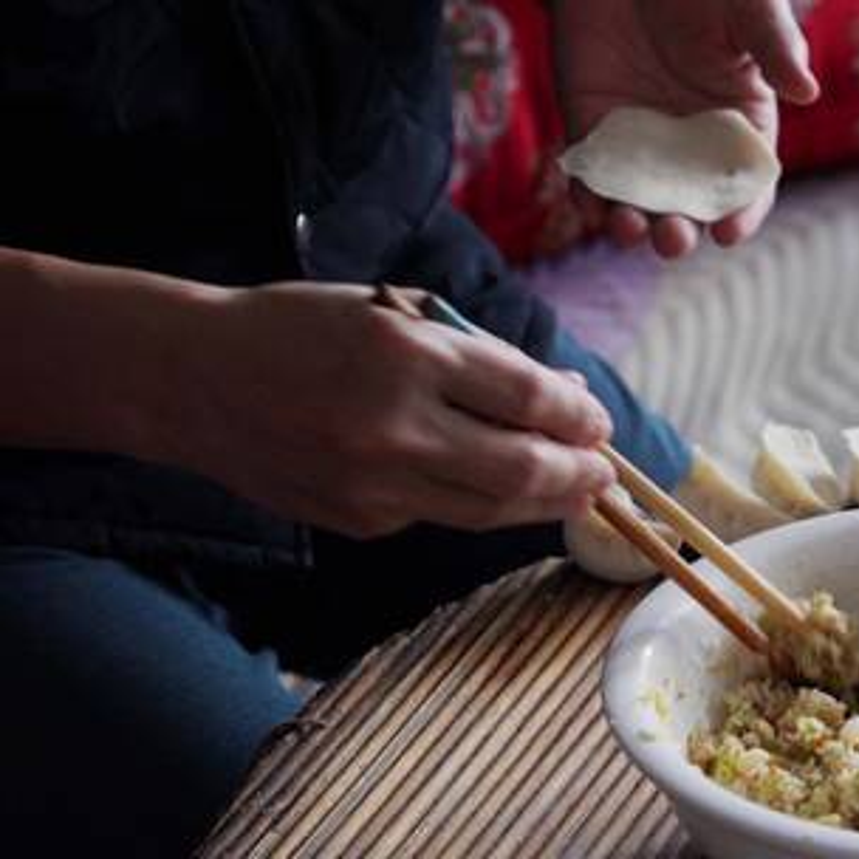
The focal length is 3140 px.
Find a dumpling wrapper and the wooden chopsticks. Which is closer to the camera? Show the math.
Dumpling wrapper: at (676, 162), depth ≈ 140.8 cm
Wooden chopsticks: at (659, 510), depth ≈ 115.5 cm
Comparison: 115.5 < 140.8
Answer: wooden chopsticks
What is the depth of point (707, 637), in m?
1.169
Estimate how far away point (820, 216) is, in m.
1.993
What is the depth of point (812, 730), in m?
1.142
